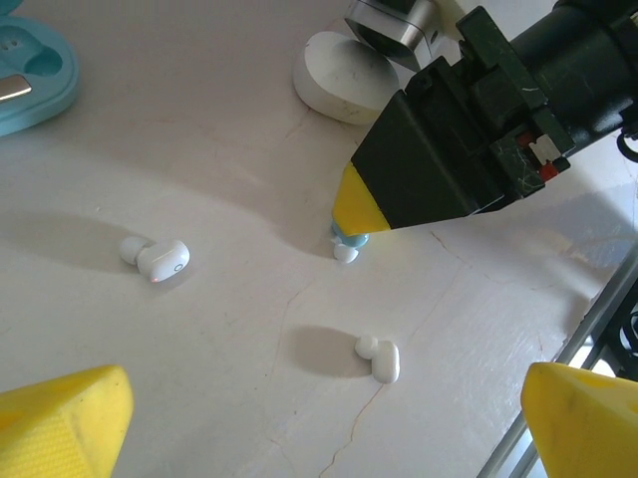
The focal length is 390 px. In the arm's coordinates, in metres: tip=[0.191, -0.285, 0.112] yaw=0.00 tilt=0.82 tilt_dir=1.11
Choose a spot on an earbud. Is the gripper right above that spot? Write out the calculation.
Earbud: at (339, 236)
Where the gripper would land: (236, 365)
Gap right in the picture: about 0.051 m
Gap up in the picture: about 0.064 m
Picture right, in the arm's axes = (cos(yaw), sin(yaw)) = (cos(0.00), sin(0.00)) = (1.000, 0.000)
Picture up, in the arm's axes = (-sin(yaw), cos(yaw)) = (0.000, 1.000)
Move = gap right * picture right + gap up * picture up = 0.051 * (1.000, 0.000) + 0.064 * (0.000, 1.000) = (0.051, 0.064) m
Goal = tip + move = (0.191, -0.285) + (0.051, 0.064) = (0.242, -0.221) m
Distance to move = sqrt(0.051^2 + 0.064^2) = 0.082 m
Lined up (within 0.02 m)? 0.082 >= 0.02, so no
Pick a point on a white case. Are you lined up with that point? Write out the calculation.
White case: at (344, 75)
Where the gripper would land: (236, 365)
Gap right in the picture: about 0.044 m
Gap up in the picture: about 0.145 m
Picture right, in the arm's axes = (cos(yaw), sin(yaw)) = (cos(0.00), sin(0.00)) = (1.000, 0.000)
Picture up, in the arm's axes = (-sin(yaw), cos(yaw)) = (0.000, 1.000)
Move = gap right * picture right + gap up * picture up = 0.044 * (1.000, 0.000) + 0.145 * (0.000, 1.000) = (0.044, 0.145) m
Goal = tip + move = (0.191, -0.285) + (0.044, 0.145) = (0.235, -0.140) m
Distance to move = sqrt(0.044^2 + 0.145^2) = 0.152 m
Lined up (within 0.02 m)? 0.152 >= 0.02, so no
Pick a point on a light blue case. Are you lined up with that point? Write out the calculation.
Light blue case: at (35, 65)
Where the gripper would land: (236, 365)
Gap right in the picture: about -0.090 m
Gap up in the picture: about 0.119 m
Picture right, in the arm's axes = (cos(yaw), sin(yaw)) = (cos(0.00), sin(0.00)) = (1.000, 0.000)
Picture up, in the arm's axes = (-sin(yaw), cos(yaw)) = (0.000, 1.000)
Move = gap right * picture right + gap up * picture up = -0.090 * (1.000, 0.000) + 0.119 * (0.000, 1.000) = (-0.090, 0.119) m
Goal = tip + move = (0.191, -0.285) + (-0.090, 0.119) = (0.101, -0.166) m
Distance to move = sqrt((-0.090)^2 + 0.119^2) = 0.149 m
Lined up (within 0.02 m)? 0.149 >= 0.02, so no
